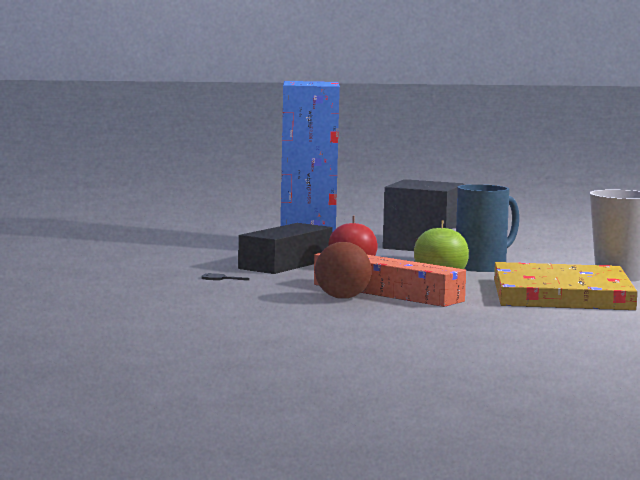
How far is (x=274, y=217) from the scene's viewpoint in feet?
8.473

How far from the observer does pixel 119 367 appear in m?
1.611

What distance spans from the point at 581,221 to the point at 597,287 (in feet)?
2.221

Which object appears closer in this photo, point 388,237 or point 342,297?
point 342,297

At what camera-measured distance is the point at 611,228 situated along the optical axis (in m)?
2.105

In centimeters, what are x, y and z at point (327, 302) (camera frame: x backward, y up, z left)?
(-194.4, -7.3, -0.9)

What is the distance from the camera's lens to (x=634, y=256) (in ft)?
6.928

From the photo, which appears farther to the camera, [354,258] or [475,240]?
[475,240]

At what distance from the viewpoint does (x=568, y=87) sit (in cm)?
558.2

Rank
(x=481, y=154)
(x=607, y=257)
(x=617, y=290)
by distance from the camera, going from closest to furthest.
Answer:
(x=617, y=290), (x=607, y=257), (x=481, y=154)

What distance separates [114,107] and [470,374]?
293.0cm

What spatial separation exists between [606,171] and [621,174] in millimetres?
48

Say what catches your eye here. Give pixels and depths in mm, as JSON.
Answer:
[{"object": "box", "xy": [417, 210], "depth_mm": 2296}]

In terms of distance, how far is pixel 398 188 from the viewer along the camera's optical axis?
2300mm

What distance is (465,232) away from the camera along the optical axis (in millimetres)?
2163

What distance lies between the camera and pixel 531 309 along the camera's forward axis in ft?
6.339

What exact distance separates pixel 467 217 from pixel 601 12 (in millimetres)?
3647

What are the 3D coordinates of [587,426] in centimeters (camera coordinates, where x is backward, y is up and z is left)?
(-144.3, -16.1, -23.1)
